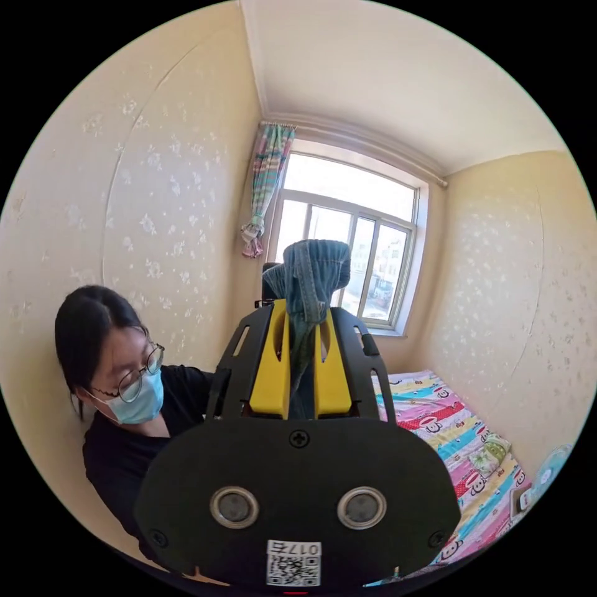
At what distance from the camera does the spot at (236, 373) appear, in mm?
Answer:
about 70 mm
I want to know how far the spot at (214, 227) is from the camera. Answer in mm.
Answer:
about 1088 mm
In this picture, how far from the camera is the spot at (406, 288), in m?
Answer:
about 2.080 m
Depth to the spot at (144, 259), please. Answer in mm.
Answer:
about 509 mm
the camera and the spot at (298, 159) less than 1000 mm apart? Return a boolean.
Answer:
false
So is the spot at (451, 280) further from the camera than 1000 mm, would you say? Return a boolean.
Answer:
true
